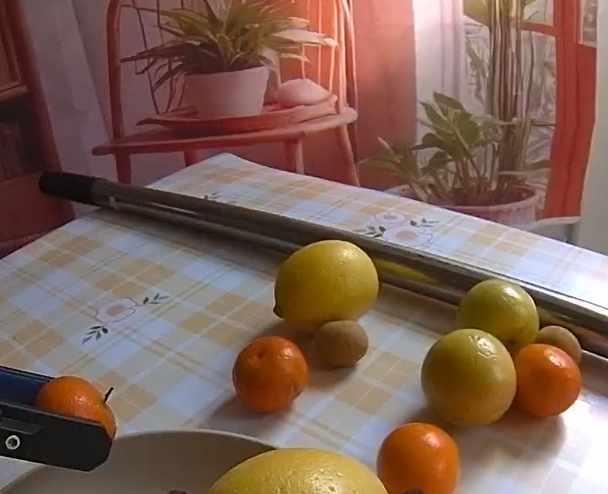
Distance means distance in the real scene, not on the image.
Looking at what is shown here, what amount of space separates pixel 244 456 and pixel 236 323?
0.469 ft

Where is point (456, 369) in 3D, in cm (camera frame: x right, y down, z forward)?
(7.1, 5.5, 25.5)

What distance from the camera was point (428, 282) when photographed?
1.192 ft

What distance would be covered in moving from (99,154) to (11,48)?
0.261m

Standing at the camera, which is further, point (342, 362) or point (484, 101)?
point (484, 101)

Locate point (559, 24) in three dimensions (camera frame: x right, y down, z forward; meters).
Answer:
(0.480, -0.450, 0.972)

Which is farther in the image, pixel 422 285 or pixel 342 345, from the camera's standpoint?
pixel 422 285

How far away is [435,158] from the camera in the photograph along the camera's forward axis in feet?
3.528

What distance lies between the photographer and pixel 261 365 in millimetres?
280

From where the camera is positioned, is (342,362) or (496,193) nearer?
(342,362)

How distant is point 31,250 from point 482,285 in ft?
1.379

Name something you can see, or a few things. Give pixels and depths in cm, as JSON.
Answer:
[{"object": "plate", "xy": [138, 478], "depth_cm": 23.8}, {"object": "red chair backdrop", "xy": [230, 61], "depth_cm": 94.8}]

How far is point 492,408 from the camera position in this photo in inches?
9.78

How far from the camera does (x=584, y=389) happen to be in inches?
11.14

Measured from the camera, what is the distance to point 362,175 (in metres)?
1.077

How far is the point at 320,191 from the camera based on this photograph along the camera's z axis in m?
0.570

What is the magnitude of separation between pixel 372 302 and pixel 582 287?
6.45 inches

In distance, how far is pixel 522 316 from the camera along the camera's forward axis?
28.7cm
